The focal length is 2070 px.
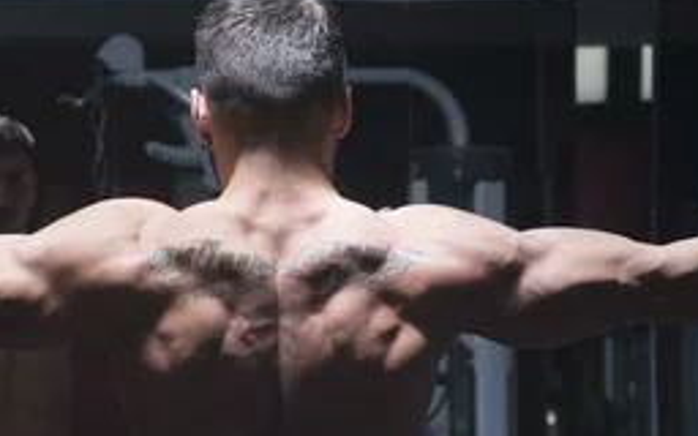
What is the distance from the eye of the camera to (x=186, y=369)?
89.4 inches

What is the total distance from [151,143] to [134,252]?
8.10ft

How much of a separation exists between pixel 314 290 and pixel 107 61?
253 centimetres

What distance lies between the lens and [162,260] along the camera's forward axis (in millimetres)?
2315

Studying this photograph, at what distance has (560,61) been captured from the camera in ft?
16.6

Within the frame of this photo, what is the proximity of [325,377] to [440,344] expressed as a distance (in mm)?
170

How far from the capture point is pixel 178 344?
228 centimetres

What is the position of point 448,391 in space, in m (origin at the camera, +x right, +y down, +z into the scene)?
(0.24, 0.43, 5.08)

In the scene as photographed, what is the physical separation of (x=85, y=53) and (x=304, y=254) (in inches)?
98.7

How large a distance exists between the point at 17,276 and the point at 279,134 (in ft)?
1.13

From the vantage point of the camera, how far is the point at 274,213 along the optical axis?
236 cm

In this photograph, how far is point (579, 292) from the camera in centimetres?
238

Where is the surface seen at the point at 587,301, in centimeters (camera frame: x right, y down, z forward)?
(27, 10, 239)

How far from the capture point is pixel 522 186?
5077mm

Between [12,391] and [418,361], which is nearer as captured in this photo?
[418,361]

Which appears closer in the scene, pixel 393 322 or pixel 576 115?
pixel 393 322

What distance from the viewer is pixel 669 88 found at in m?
5.12

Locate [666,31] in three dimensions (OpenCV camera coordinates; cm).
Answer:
(77, -45, 509)

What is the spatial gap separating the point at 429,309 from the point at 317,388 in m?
0.17

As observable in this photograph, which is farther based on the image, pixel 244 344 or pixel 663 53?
pixel 663 53

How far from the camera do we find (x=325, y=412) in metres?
2.28
